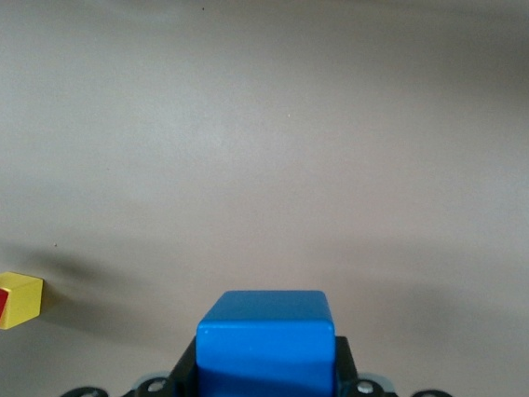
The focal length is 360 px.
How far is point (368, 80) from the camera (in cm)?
39.6
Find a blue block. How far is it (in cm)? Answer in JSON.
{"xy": [264, 368], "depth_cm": 12.8}
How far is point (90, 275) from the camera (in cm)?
45.1
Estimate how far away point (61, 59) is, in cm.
42.3
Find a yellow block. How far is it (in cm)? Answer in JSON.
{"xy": [20, 298], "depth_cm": 42.6}
